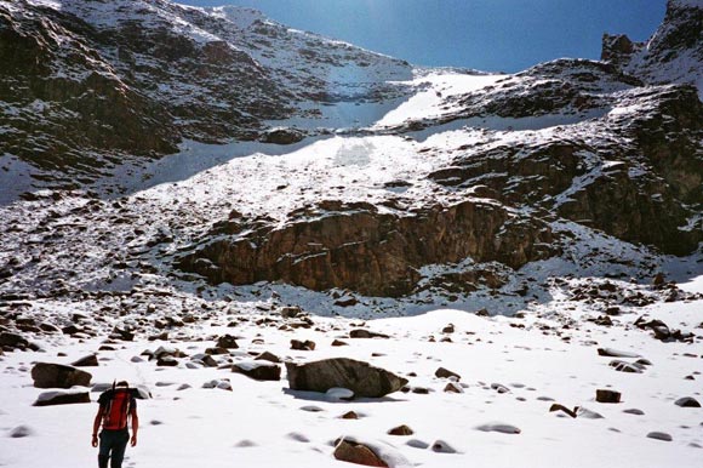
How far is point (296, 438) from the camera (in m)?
5.084
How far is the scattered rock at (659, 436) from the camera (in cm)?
593.4
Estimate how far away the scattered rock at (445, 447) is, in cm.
492.4
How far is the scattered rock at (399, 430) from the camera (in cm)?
544.5
